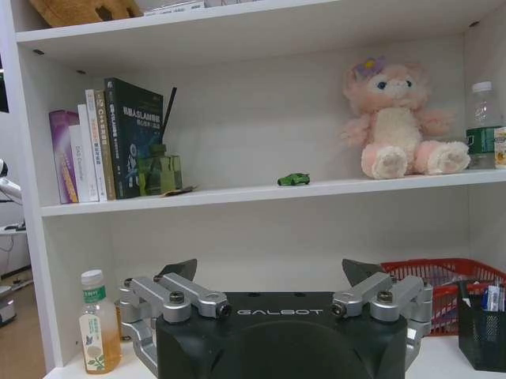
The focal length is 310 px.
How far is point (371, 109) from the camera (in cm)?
68.5
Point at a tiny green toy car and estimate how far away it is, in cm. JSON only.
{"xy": [294, 178], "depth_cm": 63.4}
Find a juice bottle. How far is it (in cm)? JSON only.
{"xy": [98, 333], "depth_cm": 61.7}
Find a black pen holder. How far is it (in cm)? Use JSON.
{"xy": [484, 332], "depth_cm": 54.0}
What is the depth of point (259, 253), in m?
0.845
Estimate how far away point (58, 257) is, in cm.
67.0
